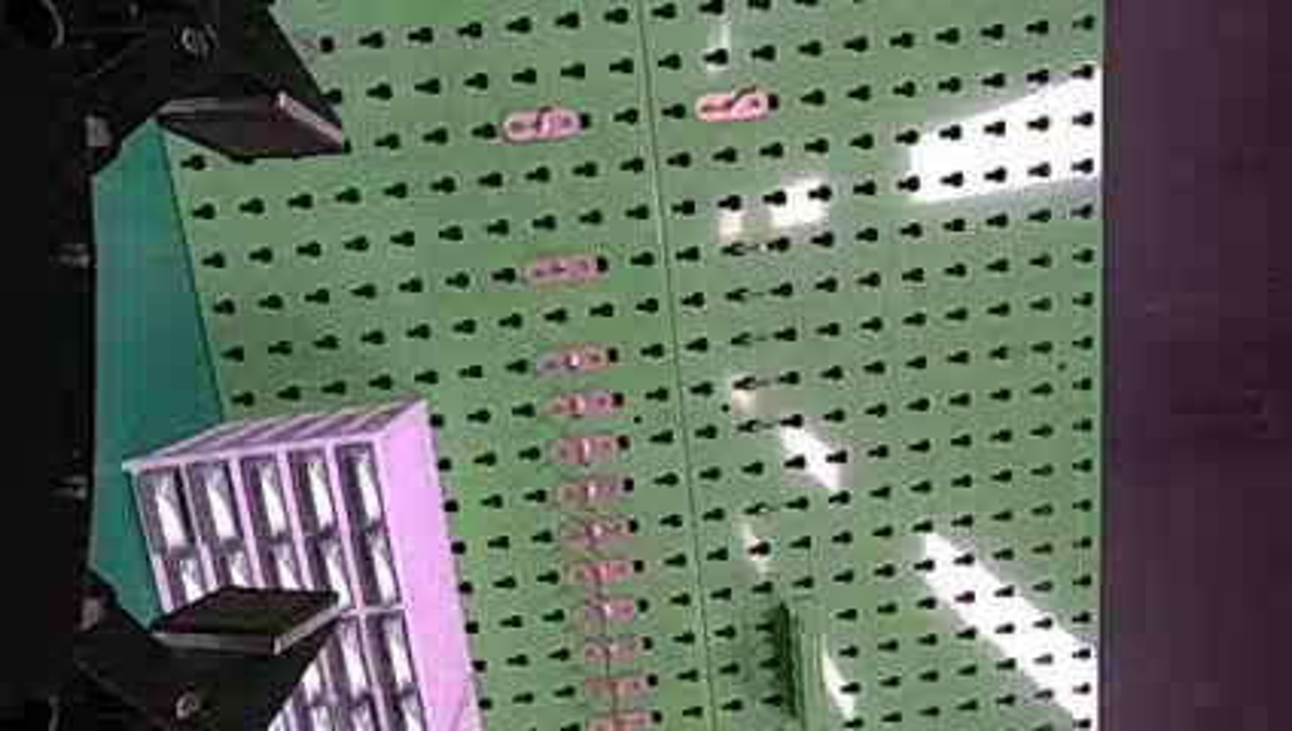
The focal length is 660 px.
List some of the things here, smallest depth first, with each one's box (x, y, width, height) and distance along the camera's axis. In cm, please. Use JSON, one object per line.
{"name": "pink drawer organizer", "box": [125, 402, 356, 329], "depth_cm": 57.9}
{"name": "pink pegboard hook", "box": [503, 107, 82, 36], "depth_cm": 67.8}
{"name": "pink pegboard hook", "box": [695, 88, 76, 34], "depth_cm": 68.7}
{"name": "pink pegboard hook", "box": [521, 256, 88, 30], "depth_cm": 70.7}
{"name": "pink pegboard hook", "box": [536, 344, 80, 34], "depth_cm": 72.4}
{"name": "green pegboard", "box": [171, 0, 932, 731], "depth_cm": 72.5}
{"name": "pink pegboard hook", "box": [542, 390, 83, 30], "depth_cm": 73.2}
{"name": "pink pegboard hook", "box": [548, 433, 80, 33], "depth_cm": 74.1}
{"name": "pink pegboard hook", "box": [555, 475, 76, 37], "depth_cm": 74.9}
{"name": "pink pegboard hook", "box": [561, 518, 73, 33], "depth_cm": 75.6}
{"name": "pink pegboard hook", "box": [567, 557, 70, 34], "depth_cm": 76.6}
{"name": "pink pegboard hook", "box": [582, 597, 55, 27], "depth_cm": 77.3}
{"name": "pink pegboard hook", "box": [582, 637, 64, 30], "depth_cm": 77.9}
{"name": "pink pegboard hook", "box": [585, 673, 70, 28], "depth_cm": 78.8}

